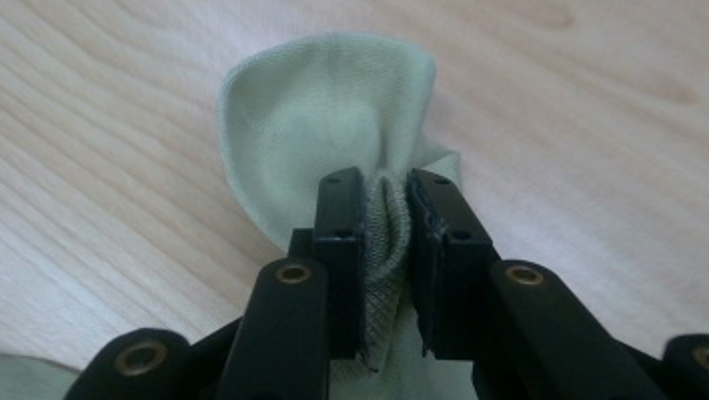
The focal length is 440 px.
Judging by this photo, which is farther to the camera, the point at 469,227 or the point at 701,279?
the point at 701,279

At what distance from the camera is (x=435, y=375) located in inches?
3.61

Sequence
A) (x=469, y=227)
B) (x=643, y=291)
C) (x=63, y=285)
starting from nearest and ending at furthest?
(x=469, y=227) < (x=63, y=285) < (x=643, y=291)

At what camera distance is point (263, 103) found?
10.1 cm

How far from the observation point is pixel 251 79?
97 millimetres

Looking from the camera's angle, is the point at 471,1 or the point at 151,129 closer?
the point at 151,129

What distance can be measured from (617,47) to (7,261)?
0.691ft

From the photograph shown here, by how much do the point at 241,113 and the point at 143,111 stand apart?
2.00 inches

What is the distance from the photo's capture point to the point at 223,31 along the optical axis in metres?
0.14

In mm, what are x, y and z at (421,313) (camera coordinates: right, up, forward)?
(13, -22, 86)

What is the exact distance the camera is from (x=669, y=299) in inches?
5.53

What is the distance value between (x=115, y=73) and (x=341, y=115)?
80 mm

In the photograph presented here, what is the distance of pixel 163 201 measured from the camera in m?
0.13

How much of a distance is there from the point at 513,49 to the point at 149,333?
0.14 m

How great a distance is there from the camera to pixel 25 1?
13.4cm

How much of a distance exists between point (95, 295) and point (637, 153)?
6.97 inches

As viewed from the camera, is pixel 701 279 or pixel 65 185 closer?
pixel 65 185

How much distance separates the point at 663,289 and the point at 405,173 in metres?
0.10

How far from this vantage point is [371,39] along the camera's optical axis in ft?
0.33

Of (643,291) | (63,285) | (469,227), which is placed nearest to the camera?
(469,227)

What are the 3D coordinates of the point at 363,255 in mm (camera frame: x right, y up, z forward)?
(2, -10, 80)

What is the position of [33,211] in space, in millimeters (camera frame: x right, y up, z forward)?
(-92, -3, 121)

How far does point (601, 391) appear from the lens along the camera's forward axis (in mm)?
51
